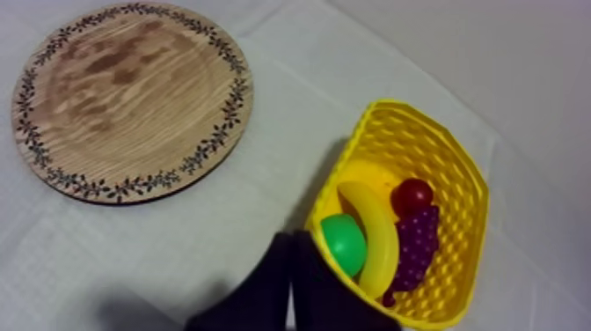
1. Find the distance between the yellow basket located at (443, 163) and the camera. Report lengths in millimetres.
About 384 millimeters
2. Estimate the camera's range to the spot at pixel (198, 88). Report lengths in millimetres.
About 384 millimeters
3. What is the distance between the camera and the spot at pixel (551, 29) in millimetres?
About 415 millimeters
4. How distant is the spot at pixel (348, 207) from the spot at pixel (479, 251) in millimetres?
About 149 millimeters
